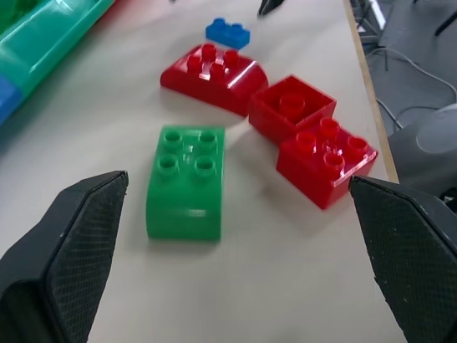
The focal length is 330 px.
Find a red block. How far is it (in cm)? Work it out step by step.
Location: (220, 78)
Endpoints: (206, 101), (225, 51)
Size in the image = √((225 - 206)² + (101 - 51)²) = 53 px
True size ≈ 3.4 cm
Distance from the camera = focal length × true size / size in the image = 330 × 3.4 / 53 = 21.2 cm
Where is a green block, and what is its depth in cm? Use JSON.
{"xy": [185, 195], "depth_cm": 14.0}
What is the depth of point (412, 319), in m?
0.071
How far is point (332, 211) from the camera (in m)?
0.157
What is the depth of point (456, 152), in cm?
32.9
